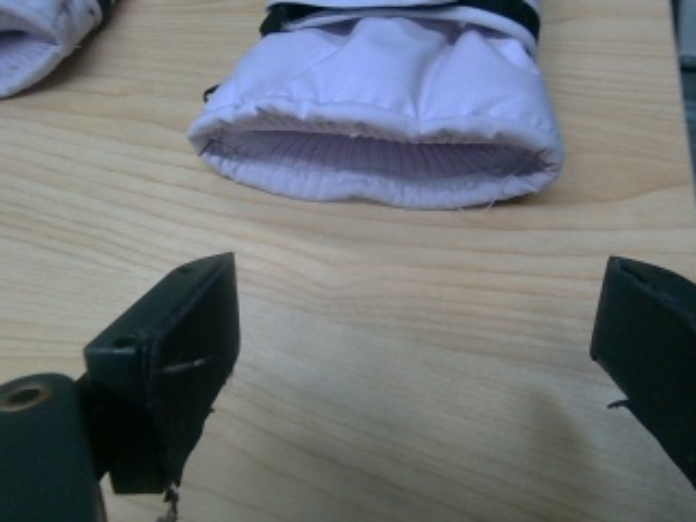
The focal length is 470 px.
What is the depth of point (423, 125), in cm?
13.0
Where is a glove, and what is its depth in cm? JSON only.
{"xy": [381, 103], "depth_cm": 13.4}
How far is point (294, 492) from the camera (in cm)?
10.7
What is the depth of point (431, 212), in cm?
15.4
